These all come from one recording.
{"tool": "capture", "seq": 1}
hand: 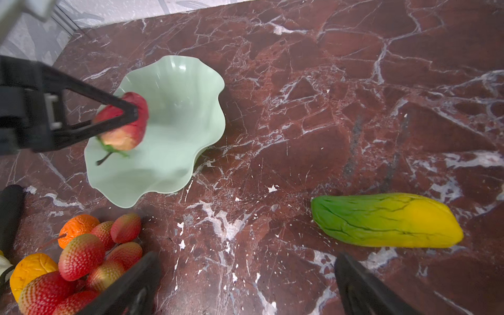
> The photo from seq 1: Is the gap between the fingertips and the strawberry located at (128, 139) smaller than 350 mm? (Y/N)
Y
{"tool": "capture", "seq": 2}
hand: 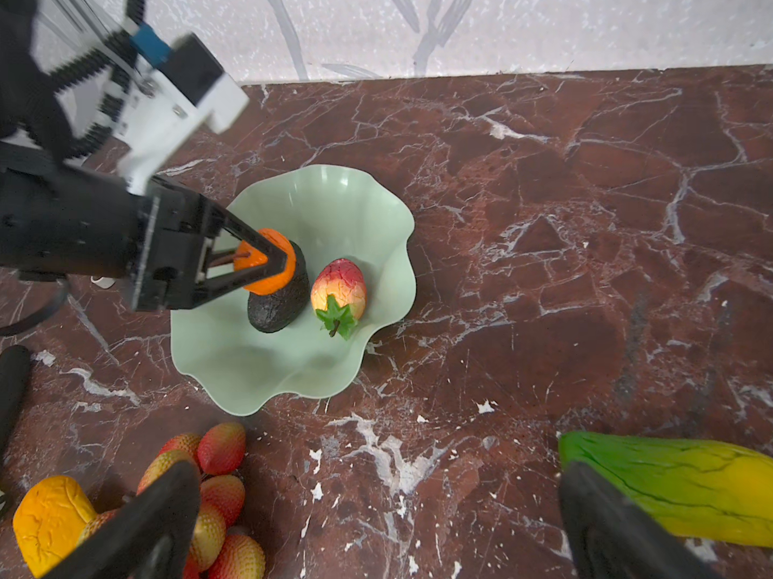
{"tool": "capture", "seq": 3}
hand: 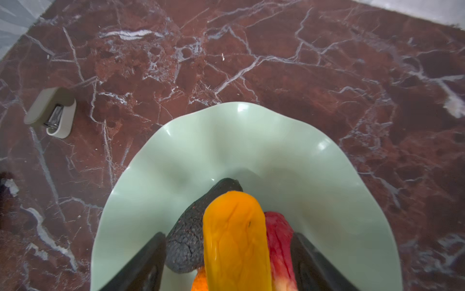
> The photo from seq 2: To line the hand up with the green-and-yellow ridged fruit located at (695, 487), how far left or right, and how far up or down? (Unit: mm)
Slide 174 mm to the right and 99 mm down.
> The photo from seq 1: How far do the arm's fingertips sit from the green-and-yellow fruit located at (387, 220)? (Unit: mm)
About 146 mm straight-line.
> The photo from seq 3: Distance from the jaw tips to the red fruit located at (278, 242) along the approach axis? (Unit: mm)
29 mm along the approach axis.
